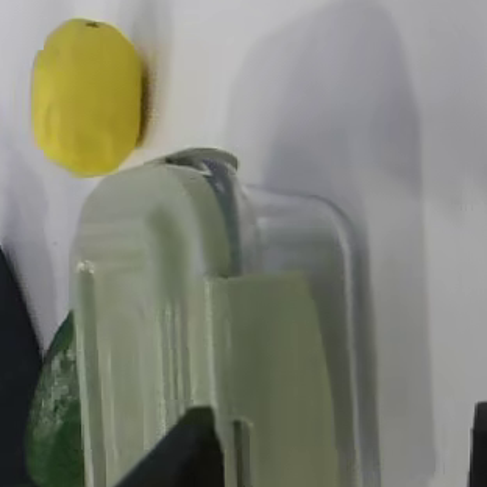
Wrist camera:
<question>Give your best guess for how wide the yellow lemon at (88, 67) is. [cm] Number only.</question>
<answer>4.4</answer>
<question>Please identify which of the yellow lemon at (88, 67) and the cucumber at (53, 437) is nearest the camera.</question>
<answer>yellow lemon</answer>
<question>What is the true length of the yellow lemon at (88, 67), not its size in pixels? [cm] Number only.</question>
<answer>6.3</answer>
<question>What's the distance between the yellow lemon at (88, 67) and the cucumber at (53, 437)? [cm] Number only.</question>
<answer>17.5</answer>
